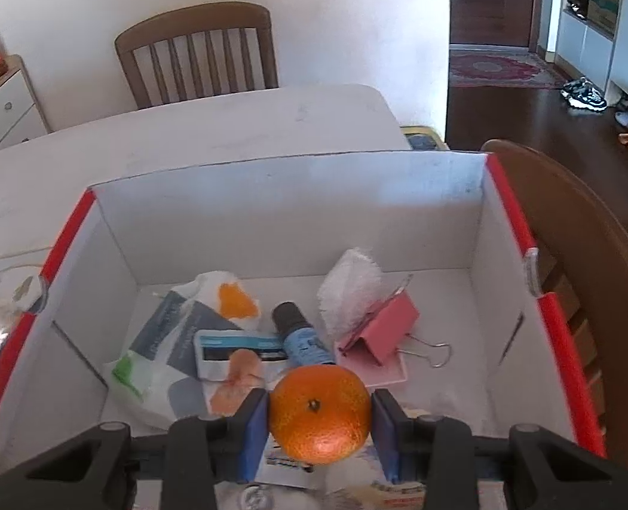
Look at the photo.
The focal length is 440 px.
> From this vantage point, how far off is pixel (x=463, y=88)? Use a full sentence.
The z-distance from the camera to pixel (x=463, y=88) is 83.5 inches.
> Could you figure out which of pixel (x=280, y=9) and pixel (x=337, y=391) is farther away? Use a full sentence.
From the camera's viewpoint, the farther of pixel (x=280, y=9) and pixel (x=337, y=391) is pixel (x=280, y=9).
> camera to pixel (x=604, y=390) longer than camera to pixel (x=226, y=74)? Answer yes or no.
no
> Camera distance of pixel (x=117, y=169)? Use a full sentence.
The depth of pixel (x=117, y=169) is 19.3 inches.
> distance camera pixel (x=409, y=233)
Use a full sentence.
From the lens, pixel (x=409, y=233) is about 11.7 inches away.
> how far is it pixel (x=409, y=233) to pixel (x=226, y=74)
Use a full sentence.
A straight line from pixel (x=409, y=233) to pixel (x=226, y=74) would be 39.2 inches long.
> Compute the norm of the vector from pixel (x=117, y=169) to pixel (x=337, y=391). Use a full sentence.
Pixel (x=337, y=391) lies at a distance from pixel (x=117, y=169) of about 18.4 inches.
